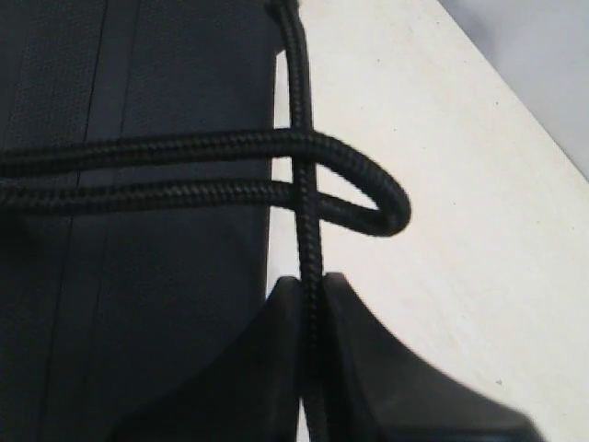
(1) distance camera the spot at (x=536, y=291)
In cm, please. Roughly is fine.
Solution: Approx. 29 cm
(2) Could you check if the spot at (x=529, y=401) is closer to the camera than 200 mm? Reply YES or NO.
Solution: NO
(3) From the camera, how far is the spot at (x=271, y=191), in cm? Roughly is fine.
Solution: Approx. 13 cm
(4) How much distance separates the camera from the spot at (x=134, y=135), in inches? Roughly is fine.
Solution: Approx. 7 in
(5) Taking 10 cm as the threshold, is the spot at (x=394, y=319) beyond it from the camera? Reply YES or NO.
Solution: YES
